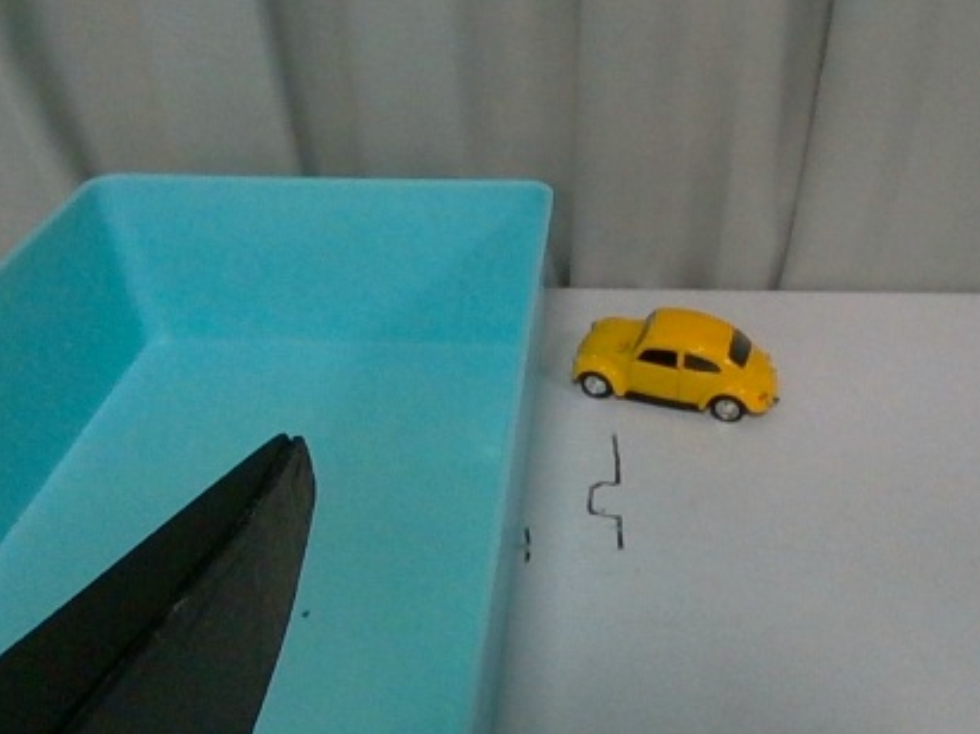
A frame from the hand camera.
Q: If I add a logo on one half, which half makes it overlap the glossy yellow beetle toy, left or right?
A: right
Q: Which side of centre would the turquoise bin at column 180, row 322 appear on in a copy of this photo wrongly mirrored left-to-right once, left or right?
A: right
